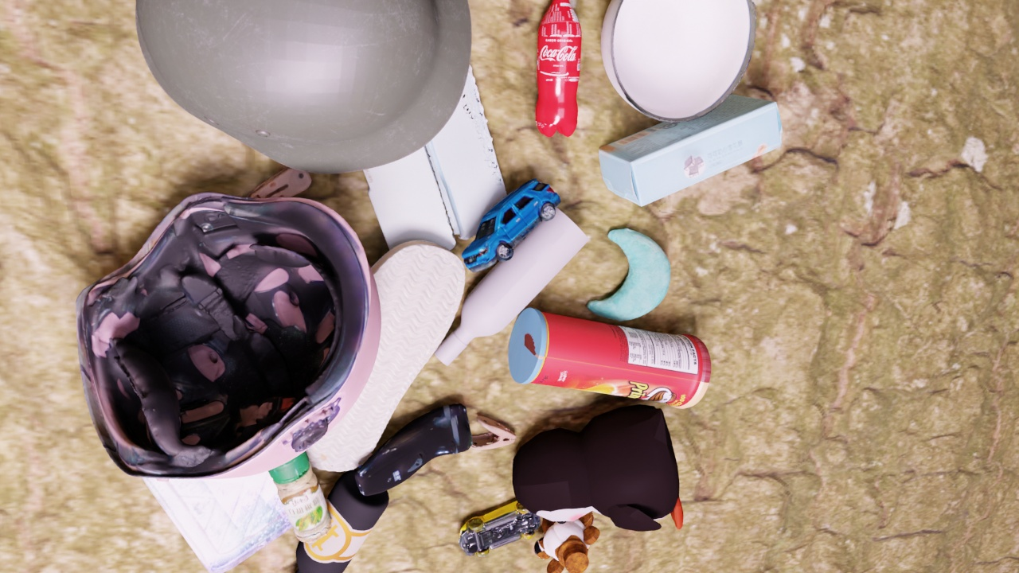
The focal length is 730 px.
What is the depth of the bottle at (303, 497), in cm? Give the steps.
Edges: (287, 461), (319, 537)
Actual size across the view ≈ 8.1 cm
Size in the image = √((319 − 287)² + (537 − 461)²) = 82 px
Distance = focal length × actual size / size in the image = 730 × 8.1 / 82 = 72.1 cm
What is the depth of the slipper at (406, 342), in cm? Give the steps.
Edges: (430, 243), (347, 470)
Actual size across the view ≈ 24.3 cm
Size in the image = √((430 − 347)² + (470 − 243)²) = 242 px
Distance = focal length × actual size / size in the image = 730 × 24.3 / 242 = 73.3 cm
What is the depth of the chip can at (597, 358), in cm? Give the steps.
Edges: (508, 343), (710, 374)
Actual size across the view ≈ 22.7 cm
Size in the image = √((710 − 508)² + (374 − 343)²) = 204 px
Distance = focal length × actual size / size in the image = 730 × 22.7 / 204 = 81.2 cm
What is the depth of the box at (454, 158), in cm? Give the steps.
Edges: (471, 68), (390, 246)
Actual size across the view ≈ 18.4 cm
Size in the image = √((471 − 390)² + (246 − 68)²) = 196 px
Distance = focal length × actual size / size in the image = 730 × 18.4 / 196 = 68.5 cm
